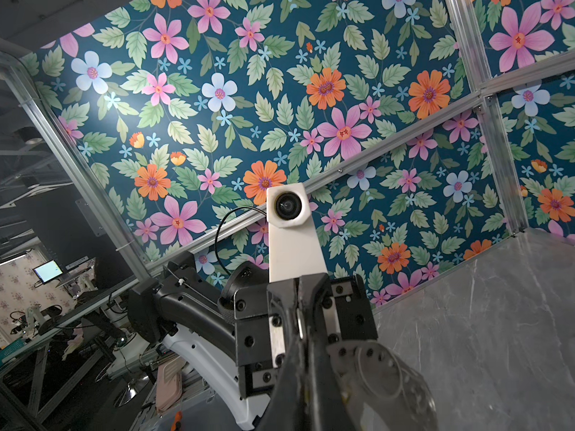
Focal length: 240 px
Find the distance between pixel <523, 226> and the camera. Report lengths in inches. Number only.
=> 26.3
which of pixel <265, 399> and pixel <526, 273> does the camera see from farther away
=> pixel <526, 273>
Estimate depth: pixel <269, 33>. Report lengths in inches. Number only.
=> 23.4
